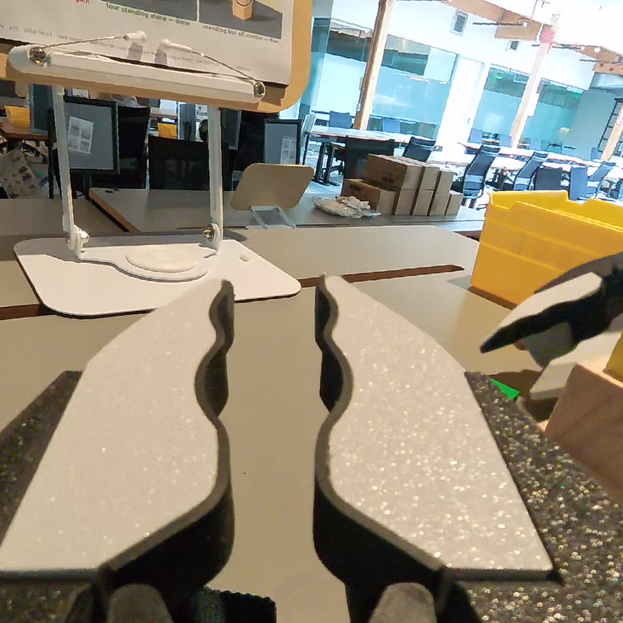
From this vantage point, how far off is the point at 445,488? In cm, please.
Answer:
7.5 cm
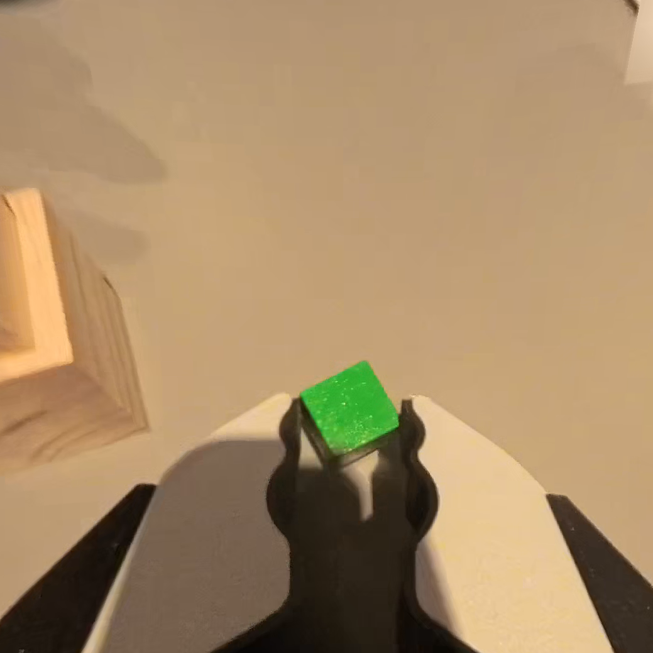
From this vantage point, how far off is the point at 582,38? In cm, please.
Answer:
25.2 cm
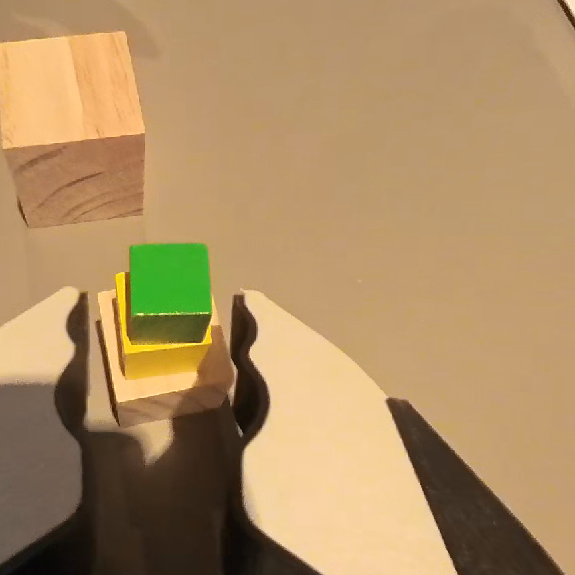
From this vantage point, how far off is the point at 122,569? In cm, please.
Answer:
16.9 cm
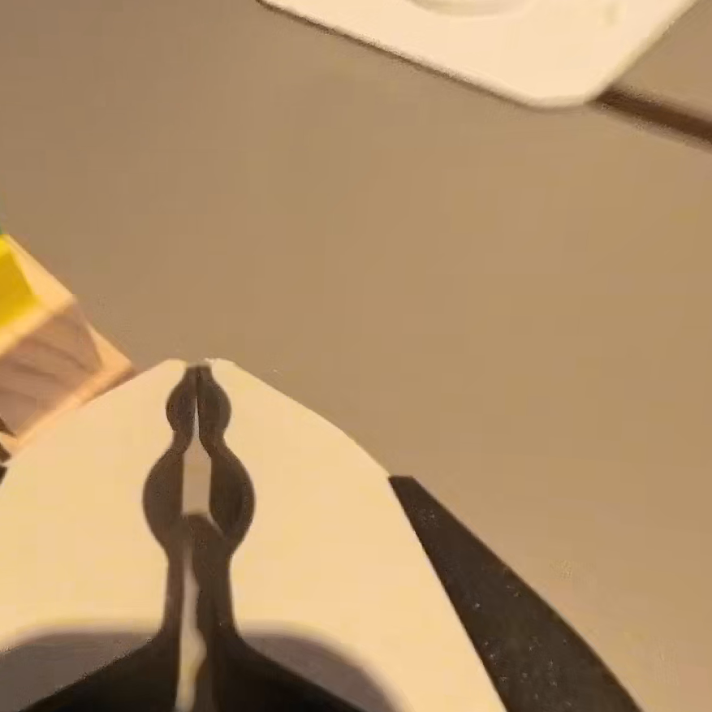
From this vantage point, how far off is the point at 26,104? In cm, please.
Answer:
36.6 cm
